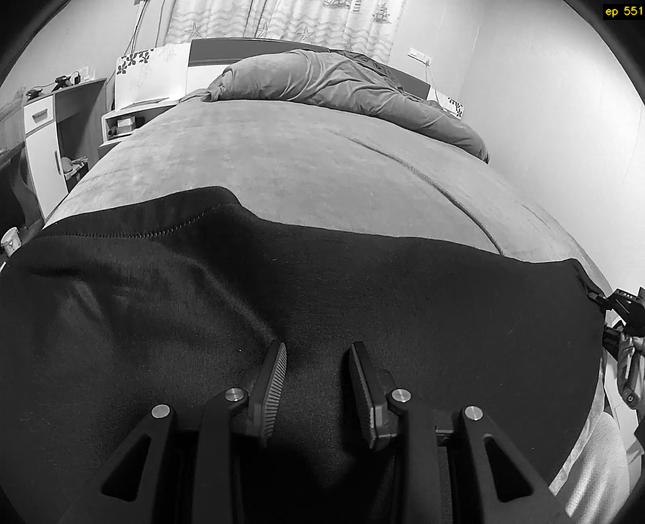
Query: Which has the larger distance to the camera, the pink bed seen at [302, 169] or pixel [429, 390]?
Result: The pink bed seen at [302, 169].
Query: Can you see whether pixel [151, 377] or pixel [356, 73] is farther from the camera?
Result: Pixel [356, 73].
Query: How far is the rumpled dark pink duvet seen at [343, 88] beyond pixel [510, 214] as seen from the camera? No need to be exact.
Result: 42 centimeters.
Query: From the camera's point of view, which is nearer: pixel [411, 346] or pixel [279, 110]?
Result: Pixel [411, 346].
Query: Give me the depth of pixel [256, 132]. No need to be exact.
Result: 36 centimeters.
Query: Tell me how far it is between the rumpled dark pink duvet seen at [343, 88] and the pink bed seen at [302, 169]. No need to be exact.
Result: 91 centimeters.
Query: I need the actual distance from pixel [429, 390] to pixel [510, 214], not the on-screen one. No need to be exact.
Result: 52 centimeters.
